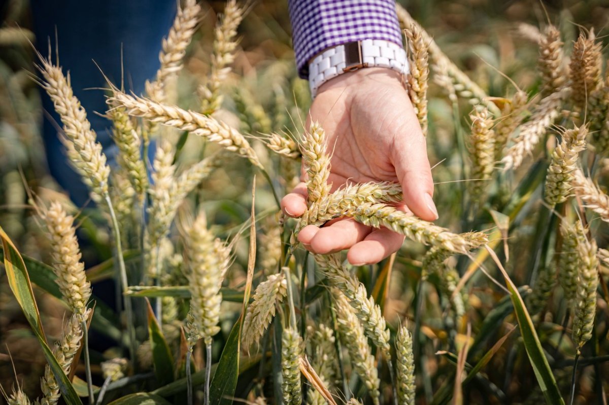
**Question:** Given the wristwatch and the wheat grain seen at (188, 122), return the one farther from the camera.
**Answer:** The wristwatch.

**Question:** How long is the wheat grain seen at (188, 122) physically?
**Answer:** About 9.9 cm.

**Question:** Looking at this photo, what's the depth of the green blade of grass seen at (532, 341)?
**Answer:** About 35.6 cm.

